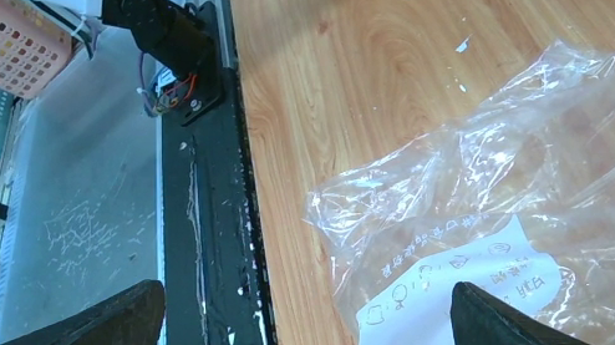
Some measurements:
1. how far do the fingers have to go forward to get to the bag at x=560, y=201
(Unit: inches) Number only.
5.1
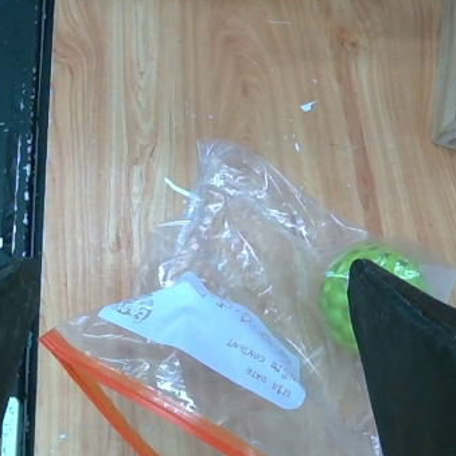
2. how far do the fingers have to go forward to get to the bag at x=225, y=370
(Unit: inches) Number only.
1.6
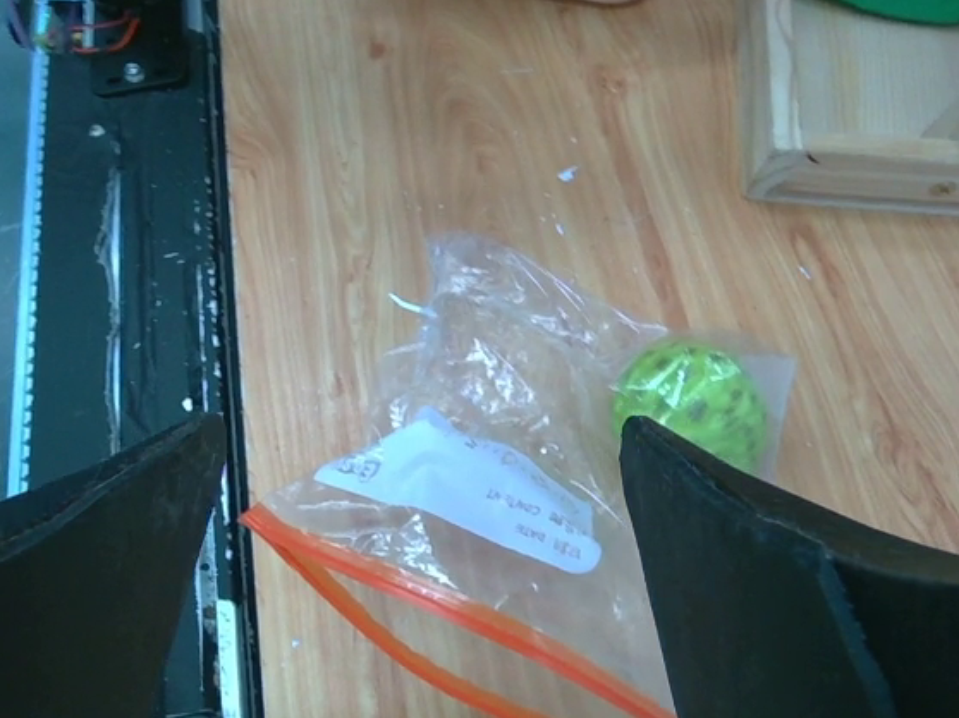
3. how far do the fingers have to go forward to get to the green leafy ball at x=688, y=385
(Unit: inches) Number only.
4.2
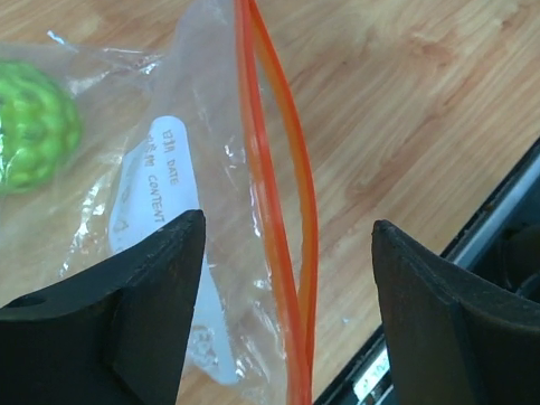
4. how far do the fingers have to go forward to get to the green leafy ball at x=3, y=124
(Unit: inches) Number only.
2.8
